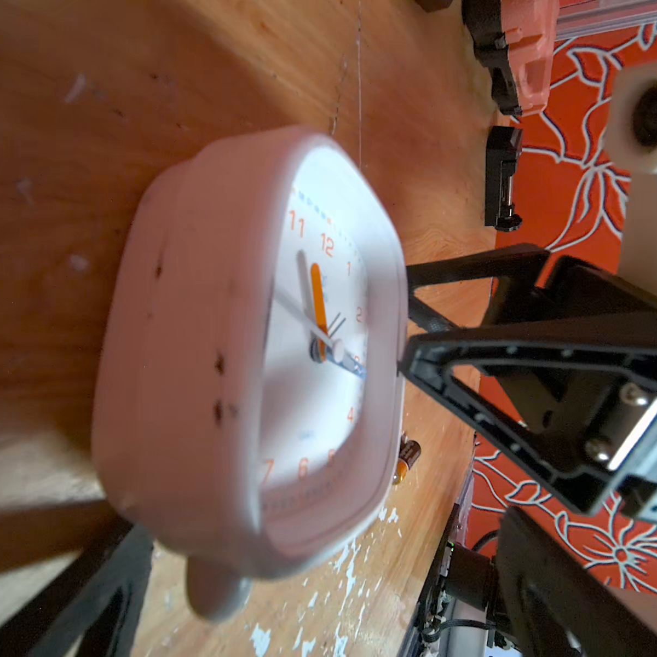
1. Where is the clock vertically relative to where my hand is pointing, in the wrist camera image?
Up by 0.053 m.
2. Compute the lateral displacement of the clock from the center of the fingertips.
Left by 0.015 m.
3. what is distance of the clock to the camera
0.060 m.
